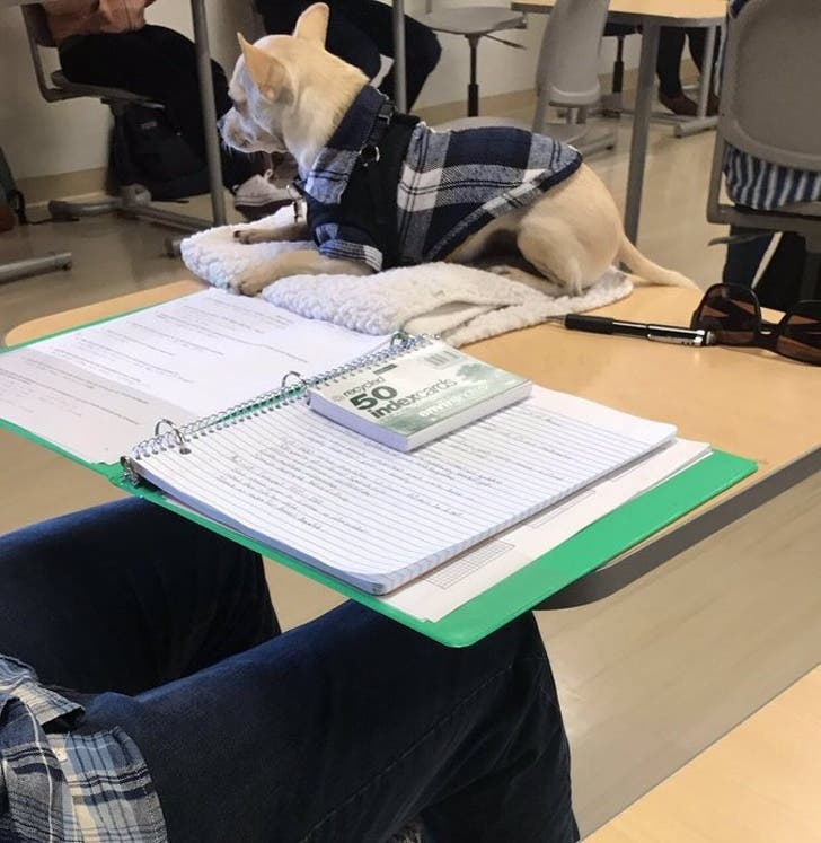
What's the front-to-back distance from the white fleece blanket @ x=398, y=289 to the black backpack @ x=156, y=155, relative to the camera, in m?
Answer: 2.35
Tell me which of the black pen and the spiral notebook sits nearer to the lens.
Answer: spiral notebook
Tell me how far into the scene the black harness sits, measured from the camera. I need it in m.
Answer: 1.47
Between the spot at x=638, y=448 and the sunglasses lens @ x=729, y=314, which is at greater depth?
Answer: sunglasses lens @ x=729, y=314
distance camera the spot at x=797, y=133
I need it in m.
Answer: 2.27
Give the depth of the spot at x=651, y=718 relative to the camera. I need it in m.
Answer: 1.79
